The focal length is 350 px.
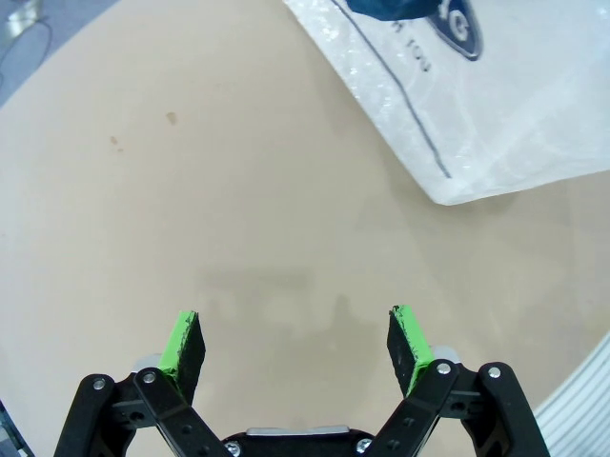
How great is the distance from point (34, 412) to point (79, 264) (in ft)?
0.639

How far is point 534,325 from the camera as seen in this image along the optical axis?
24.1 cm

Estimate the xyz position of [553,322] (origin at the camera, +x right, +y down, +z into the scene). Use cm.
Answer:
(21.8, 7.8, 24.0)

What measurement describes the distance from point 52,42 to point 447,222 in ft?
6.869

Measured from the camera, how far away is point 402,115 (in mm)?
246

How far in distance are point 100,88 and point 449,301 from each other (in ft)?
1.210

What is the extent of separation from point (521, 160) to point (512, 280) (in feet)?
0.441

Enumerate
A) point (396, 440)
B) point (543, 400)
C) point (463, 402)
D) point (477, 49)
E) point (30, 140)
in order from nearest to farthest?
point (396, 440) → point (463, 402) → point (477, 49) → point (543, 400) → point (30, 140)

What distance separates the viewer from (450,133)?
0.645 feet

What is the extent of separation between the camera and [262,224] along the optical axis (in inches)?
10.15

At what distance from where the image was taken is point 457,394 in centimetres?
9.1

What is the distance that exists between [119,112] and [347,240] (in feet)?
0.765

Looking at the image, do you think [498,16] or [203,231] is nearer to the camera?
[498,16]

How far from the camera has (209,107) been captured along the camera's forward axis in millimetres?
267

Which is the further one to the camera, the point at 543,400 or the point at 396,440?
the point at 543,400

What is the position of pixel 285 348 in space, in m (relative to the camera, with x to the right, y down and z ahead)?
(-0.014, 0.087, 0.251)

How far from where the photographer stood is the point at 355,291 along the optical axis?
251 millimetres

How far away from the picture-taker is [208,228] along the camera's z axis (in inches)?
10.23

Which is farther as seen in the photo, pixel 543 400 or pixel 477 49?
pixel 543 400

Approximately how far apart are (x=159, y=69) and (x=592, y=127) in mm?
323

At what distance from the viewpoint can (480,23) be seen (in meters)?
0.123

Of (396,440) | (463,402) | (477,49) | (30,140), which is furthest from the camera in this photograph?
(30,140)

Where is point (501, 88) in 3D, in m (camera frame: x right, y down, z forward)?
(0.094, -0.069, 0.136)
